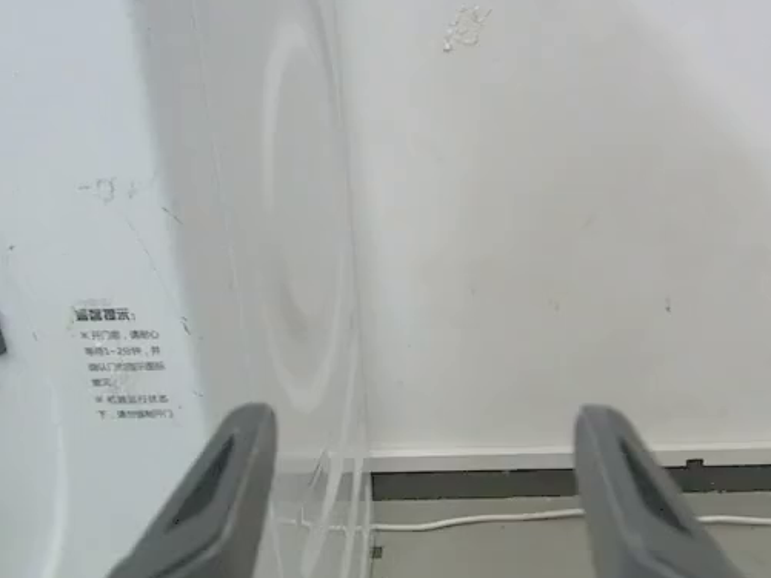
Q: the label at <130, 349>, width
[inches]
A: 1.3
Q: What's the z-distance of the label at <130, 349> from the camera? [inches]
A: 11.0
